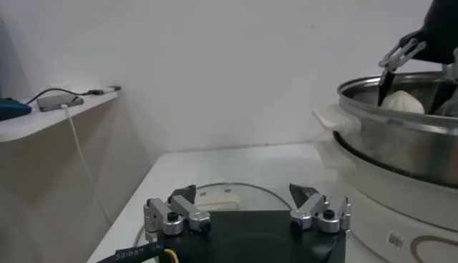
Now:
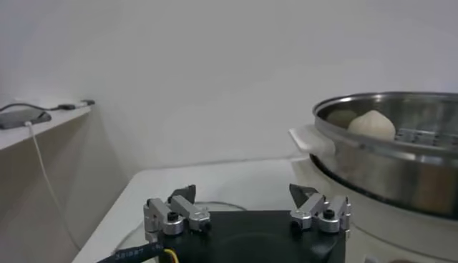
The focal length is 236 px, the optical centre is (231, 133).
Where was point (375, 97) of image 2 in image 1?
[403, 78]
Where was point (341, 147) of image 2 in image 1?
[367, 124]
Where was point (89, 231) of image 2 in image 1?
[117, 210]
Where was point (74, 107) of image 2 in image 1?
[103, 92]
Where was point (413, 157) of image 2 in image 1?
[445, 130]
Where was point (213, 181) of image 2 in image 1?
[234, 163]
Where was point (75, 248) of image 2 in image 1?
[106, 222]
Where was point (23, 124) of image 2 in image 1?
[60, 107]
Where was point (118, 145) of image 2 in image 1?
[143, 129]
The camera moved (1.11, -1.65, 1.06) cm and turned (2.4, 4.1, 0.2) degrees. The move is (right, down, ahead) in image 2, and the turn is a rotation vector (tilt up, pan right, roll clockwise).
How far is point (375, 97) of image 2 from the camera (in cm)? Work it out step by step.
Match in image 1: (403, 78)
Lens distortion: small
With the camera's turn undone = (403, 78) rotated by (-2.4, -4.1, -0.2) degrees = (377, 90)
Shift in y = 90 - 97 = -7 px, too small to triangulate
Estimated depth ~ 45.5 cm
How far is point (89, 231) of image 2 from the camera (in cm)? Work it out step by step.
Match in image 1: (117, 210)
Lens distortion: small
With the camera's turn undone = (117, 210) rotated by (-2.4, -4.1, -0.2) degrees = (94, 225)
Shift in y = 225 - 231 = -6 px, too small to triangulate
Estimated depth ~ 78.0 cm
